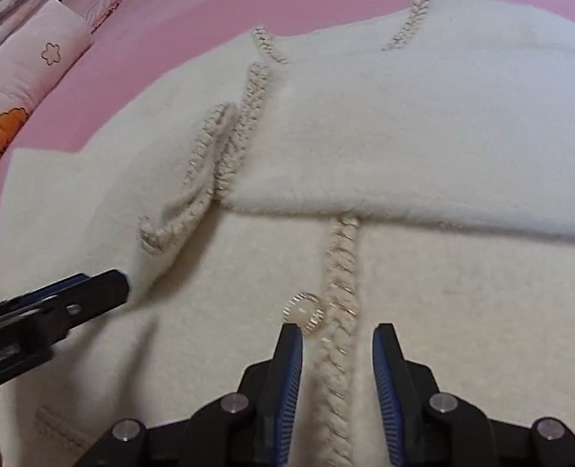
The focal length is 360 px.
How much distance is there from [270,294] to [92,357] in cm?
13.7

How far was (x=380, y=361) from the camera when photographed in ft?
0.34

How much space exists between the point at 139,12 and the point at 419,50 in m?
0.93

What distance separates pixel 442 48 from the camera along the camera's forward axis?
0.25 metres

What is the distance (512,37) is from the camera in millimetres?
231

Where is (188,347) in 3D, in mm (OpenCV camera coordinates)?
(-57, 63, 191)

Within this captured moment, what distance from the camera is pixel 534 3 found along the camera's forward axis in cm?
26.7

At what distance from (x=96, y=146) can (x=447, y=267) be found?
14.48 inches

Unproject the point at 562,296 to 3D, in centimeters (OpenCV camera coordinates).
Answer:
(12.8, 3.0, 13.2)

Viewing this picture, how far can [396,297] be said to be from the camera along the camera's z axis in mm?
165

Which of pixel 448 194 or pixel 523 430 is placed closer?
pixel 523 430

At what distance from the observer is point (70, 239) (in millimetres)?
269

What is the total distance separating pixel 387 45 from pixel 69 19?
0.91 meters

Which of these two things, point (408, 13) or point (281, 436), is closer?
point (281, 436)

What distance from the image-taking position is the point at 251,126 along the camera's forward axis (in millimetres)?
253

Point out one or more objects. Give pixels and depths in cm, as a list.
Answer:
- fluffy cream cardigan (511,305): 14.1 cm
- round button (303,305): 17.8 cm

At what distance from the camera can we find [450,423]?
66mm

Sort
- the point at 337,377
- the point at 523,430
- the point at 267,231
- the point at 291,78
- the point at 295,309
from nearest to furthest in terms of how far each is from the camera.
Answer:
the point at 523,430, the point at 337,377, the point at 295,309, the point at 267,231, the point at 291,78
